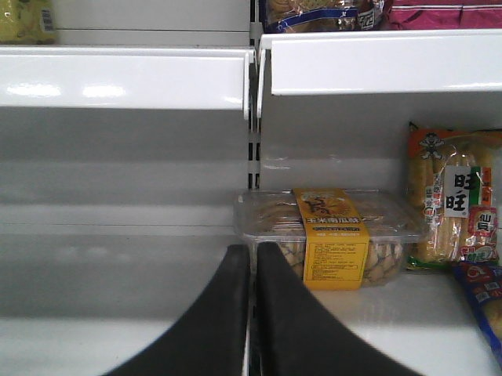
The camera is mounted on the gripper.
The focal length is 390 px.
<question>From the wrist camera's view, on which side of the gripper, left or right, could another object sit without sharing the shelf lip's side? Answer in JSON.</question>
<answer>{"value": "right"}</answer>
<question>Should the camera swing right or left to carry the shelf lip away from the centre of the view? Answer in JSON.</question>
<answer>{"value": "right"}</answer>
